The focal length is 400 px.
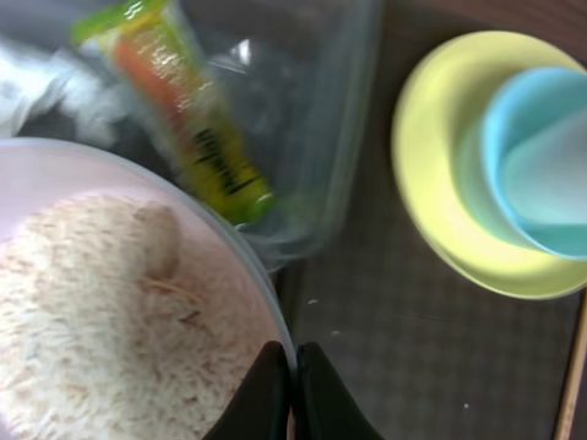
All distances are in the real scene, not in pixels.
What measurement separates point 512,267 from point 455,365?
7.6 centimetres

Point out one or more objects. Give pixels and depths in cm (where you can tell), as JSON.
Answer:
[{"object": "green-and-orange wrapper", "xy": [188, 123], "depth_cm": 21.7}, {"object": "clear tub", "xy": [346, 112]}]

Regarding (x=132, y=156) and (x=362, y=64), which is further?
(x=362, y=64)

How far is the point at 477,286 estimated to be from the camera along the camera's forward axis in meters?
0.270

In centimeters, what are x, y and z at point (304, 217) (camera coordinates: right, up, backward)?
(0.7, 0.2, -24.8)

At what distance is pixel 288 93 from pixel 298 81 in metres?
0.011

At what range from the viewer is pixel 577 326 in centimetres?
27.9

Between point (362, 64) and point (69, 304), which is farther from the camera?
point (362, 64)

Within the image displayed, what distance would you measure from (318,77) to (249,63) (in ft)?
0.150

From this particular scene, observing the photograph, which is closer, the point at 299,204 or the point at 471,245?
the point at 299,204

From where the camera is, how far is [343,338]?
0.802ft

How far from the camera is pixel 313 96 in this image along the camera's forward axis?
0.854 ft

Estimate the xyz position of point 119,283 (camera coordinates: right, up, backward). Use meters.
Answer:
(-0.051, -0.019, -0.116)

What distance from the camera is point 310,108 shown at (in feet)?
0.848

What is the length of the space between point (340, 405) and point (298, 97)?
0.732 feet

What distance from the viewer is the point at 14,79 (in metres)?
0.201

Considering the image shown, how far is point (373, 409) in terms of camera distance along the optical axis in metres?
0.242

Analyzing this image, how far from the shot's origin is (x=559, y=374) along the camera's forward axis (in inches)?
10.71
